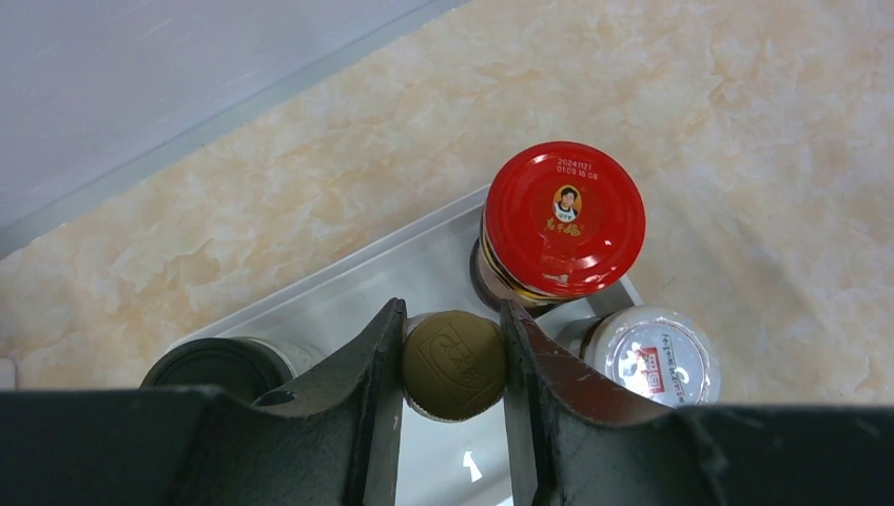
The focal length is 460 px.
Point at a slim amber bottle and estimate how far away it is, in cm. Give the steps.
Pixel: (453, 368)
Edge pixels: (453, 310), (453, 422)
Apparent span = 422 - 310 = 112 px
Physical span ≈ 2.9 cm
Depth = focal length × physical span / apparent span = 460 × 2.9 / 112 = 11.9 cm
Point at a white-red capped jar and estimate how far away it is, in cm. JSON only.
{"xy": [654, 355], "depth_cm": 21.3}
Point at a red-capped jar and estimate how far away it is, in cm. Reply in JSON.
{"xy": [565, 217], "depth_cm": 18.4}
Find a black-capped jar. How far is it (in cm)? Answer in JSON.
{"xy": [217, 364], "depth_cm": 19.5}
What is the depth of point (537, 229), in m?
0.18
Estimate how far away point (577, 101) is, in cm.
35.2
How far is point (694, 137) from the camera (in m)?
0.35
